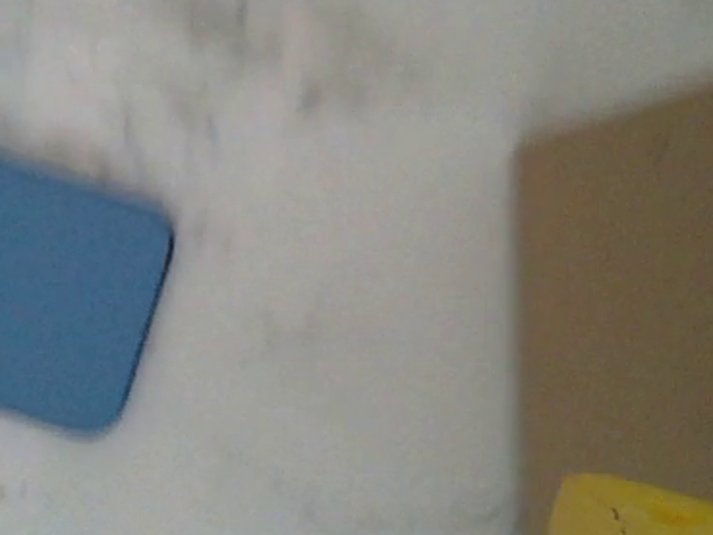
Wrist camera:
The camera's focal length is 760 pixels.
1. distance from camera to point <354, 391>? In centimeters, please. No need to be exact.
22 cm
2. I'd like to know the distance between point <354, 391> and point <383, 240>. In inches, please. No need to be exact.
2 in
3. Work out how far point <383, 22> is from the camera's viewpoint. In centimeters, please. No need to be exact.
22 cm
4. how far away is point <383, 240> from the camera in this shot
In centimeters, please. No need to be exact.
22 cm
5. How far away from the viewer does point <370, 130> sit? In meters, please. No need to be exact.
0.22 m
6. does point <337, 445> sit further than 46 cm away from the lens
No
